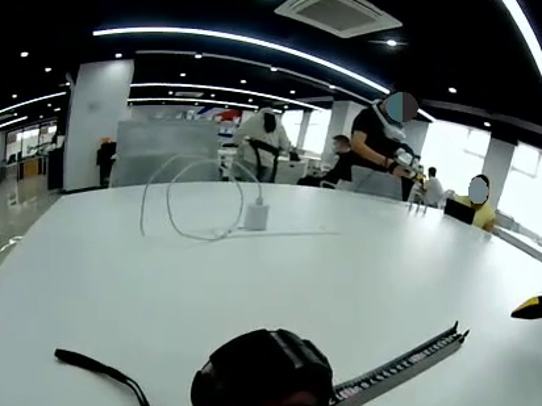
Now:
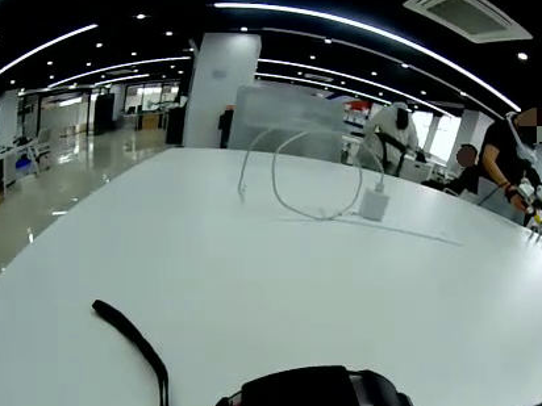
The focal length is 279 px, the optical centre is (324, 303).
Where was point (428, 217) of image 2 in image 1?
[308, 215]
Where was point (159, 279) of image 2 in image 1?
[101, 320]
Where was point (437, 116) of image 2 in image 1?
[307, 112]
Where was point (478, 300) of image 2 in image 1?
[364, 275]
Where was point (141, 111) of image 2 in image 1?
[21, 157]
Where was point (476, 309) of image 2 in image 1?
[364, 283]
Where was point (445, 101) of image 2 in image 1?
[314, 97]
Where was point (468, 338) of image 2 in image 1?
[361, 306]
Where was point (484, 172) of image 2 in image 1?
[357, 158]
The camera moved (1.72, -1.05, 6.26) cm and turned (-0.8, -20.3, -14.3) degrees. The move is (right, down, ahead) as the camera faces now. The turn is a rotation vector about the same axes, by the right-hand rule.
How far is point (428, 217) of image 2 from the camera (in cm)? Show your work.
Same point in image 1: (308, 215)
Lens distortion: too large to triangulate
Estimated depth ≈ 64.5 cm
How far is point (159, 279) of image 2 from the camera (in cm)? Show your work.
Same point in image 1: (101, 320)
Lens distortion: too large to triangulate
Estimated depth ≈ 24.1 cm
